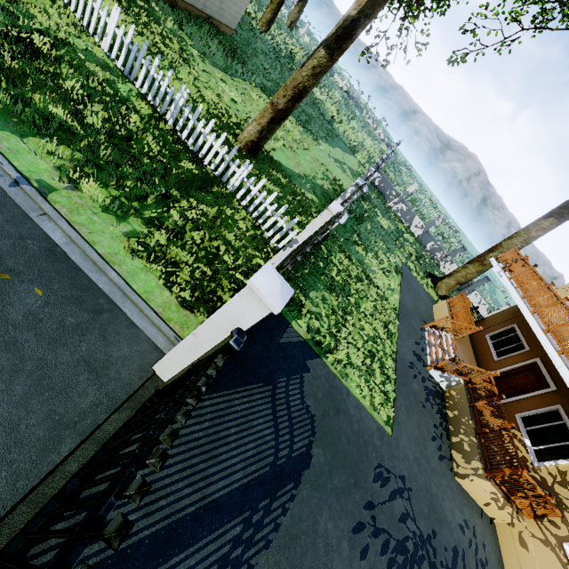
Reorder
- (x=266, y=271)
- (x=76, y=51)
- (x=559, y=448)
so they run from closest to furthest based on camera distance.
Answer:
1. (x=266, y=271)
2. (x=76, y=51)
3. (x=559, y=448)

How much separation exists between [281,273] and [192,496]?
3109 millimetres

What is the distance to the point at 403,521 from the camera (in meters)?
5.98

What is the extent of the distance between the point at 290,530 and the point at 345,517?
134cm

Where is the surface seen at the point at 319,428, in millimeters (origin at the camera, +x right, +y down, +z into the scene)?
(709, 2900, 5746)

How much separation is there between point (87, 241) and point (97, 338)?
5.46 ft

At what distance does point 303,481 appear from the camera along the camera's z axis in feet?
16.0

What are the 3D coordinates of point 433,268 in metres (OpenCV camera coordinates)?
(11.51, -1.27, 21.98)

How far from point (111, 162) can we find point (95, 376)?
4.23 m

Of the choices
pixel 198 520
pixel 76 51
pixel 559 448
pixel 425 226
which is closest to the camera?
pixel 198 520

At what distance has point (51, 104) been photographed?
17.1 ft

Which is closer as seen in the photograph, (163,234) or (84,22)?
(163,234)

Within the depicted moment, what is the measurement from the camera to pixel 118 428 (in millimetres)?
3465

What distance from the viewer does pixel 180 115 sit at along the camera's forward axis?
767 centimetres

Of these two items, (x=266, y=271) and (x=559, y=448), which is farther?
(x=559, y=448)

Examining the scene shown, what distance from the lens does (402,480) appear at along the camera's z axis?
664cm

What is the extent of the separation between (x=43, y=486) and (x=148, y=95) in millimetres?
8002

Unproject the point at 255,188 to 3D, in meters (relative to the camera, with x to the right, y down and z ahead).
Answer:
(-0.73, -2.40, 7.15)

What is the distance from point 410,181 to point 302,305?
134ft

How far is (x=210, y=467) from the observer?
3990 mm

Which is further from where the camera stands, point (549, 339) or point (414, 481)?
point (549, 339)

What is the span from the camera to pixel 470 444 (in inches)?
345

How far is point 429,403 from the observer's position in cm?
972
